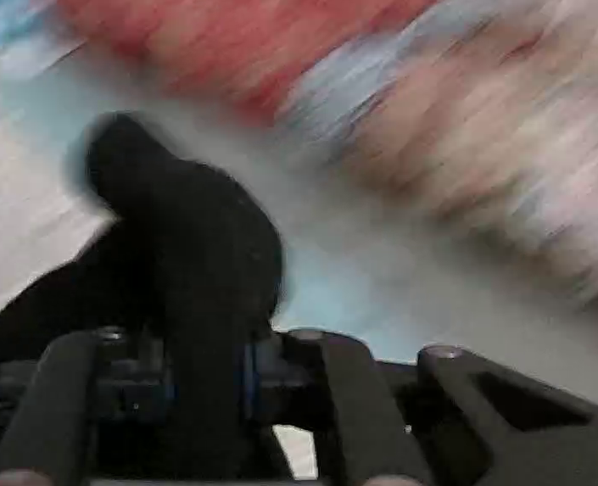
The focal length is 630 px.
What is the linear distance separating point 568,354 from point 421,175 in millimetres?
265

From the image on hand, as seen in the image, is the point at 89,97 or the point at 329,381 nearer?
the point at 329,381

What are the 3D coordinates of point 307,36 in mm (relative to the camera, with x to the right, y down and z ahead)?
(16, -298, 884)

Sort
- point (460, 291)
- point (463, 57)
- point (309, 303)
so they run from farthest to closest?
1. point (463, 57)
2. point (460, 291)
3. point (309, 303)

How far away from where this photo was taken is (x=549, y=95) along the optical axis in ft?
2.986

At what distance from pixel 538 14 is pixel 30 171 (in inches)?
42.93

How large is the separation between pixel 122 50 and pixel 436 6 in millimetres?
543

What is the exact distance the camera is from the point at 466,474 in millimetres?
72

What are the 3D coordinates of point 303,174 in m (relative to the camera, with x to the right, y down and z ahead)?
(0.005, -0.083, 0.767)

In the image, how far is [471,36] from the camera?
965mm

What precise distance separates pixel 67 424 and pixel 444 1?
3.622 ft

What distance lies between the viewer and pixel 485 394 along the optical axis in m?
0.088

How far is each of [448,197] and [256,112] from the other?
0.261m

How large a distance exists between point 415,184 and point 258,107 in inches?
8.68

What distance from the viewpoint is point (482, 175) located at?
703 millimetres

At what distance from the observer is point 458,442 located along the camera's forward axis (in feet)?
0.248

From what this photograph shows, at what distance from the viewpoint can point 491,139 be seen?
29.12 inches

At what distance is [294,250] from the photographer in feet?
2.034

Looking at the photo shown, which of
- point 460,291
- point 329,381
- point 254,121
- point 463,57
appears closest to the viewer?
point 329,381

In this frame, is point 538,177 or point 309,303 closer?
point 309,303

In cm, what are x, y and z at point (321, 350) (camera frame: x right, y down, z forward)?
(0.4, 1.7, 9.7)

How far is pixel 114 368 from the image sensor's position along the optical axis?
0.094m

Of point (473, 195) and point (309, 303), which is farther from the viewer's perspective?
point (473, 195)
